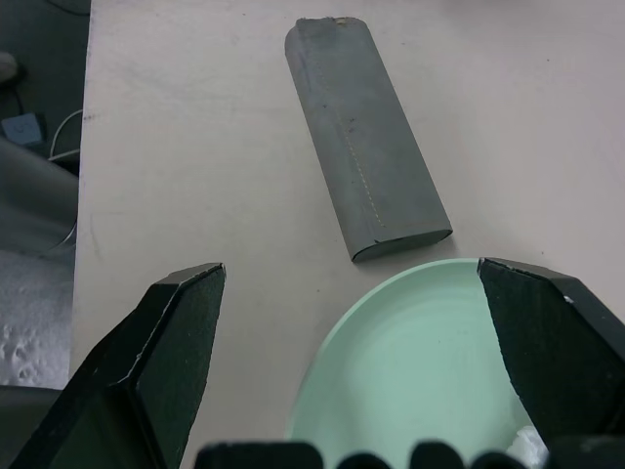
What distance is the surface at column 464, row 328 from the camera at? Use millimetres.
185mm
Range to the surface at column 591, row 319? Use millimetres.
67mm
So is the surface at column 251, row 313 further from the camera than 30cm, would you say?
nope
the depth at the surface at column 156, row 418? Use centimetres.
6.2cm
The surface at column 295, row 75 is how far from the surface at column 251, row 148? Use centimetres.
5.4cm
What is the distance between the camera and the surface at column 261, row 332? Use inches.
7.1in
